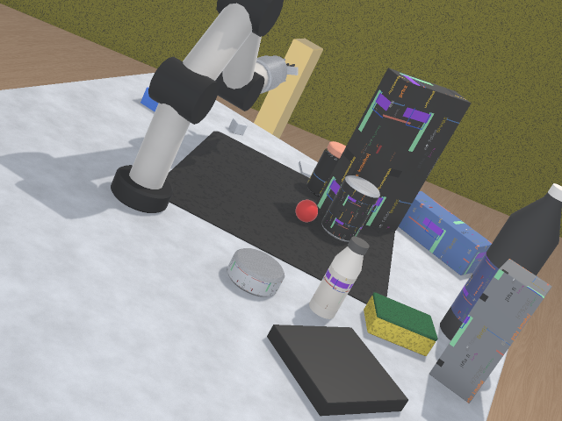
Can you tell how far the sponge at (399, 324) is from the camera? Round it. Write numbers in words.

one hundred twenty-one centimetres

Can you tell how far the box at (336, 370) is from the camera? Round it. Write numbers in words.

one hundred four centimetres

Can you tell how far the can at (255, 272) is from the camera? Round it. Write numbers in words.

one hundred fifteen centimetres

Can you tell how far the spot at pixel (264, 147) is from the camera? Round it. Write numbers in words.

one hundred seventy-five centimetres

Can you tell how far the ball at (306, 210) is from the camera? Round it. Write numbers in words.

one hundred forty-five centimetres

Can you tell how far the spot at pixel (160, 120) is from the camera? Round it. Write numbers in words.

one hundred eighteen centimetres

